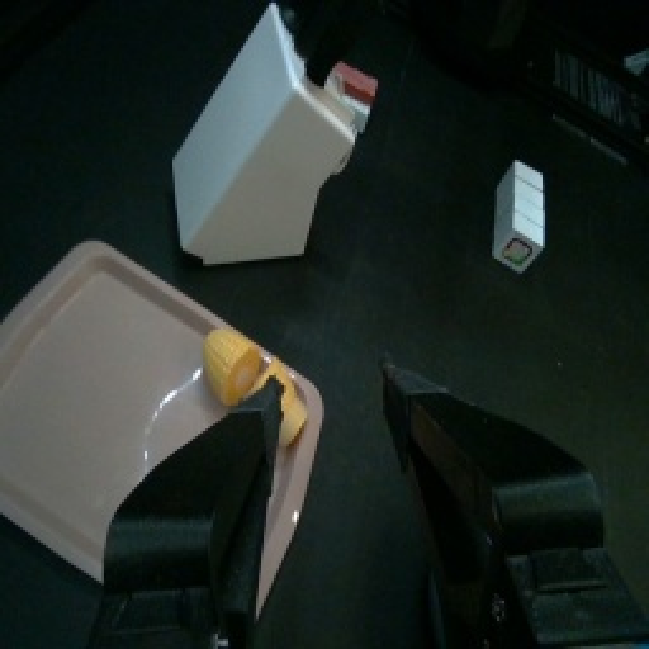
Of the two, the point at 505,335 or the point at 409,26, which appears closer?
the point at 505,335

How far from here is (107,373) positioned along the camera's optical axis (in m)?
0.27

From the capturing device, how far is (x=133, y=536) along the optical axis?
7.0 cm

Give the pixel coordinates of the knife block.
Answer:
[254, 153]

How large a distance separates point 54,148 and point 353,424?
11.43 inches

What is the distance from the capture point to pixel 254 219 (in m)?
0.30

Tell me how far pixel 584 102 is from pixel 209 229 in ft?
1.79

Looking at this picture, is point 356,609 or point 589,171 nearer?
point 356,609

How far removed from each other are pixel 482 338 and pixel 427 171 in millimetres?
146

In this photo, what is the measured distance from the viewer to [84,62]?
0.35 metres

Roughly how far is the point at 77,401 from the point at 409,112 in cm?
38.2

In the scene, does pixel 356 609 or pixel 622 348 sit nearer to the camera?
pixel 356 609

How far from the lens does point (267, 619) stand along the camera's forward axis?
0.813ft

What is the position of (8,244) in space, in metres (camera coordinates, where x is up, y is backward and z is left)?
(0.045, -0.282, 0.227)

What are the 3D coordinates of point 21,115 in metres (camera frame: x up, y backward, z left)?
(0.129, -0.319, 0.246)

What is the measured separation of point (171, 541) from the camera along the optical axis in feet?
0.23

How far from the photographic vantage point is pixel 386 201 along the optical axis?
1.267 feet

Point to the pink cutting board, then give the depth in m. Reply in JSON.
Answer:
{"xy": [102, 381], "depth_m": 0.264}

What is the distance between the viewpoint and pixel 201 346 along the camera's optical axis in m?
0.29
